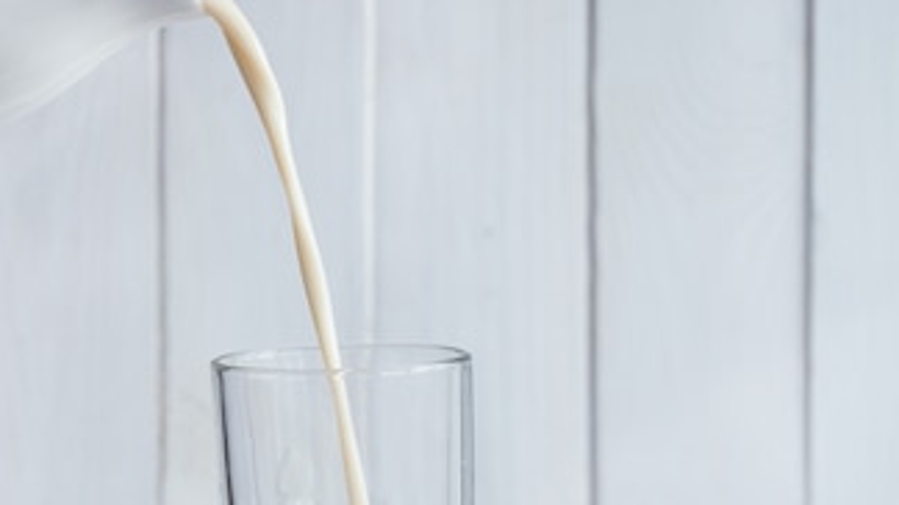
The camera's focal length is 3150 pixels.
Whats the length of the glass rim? 0.073 m
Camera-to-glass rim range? 0.912 m
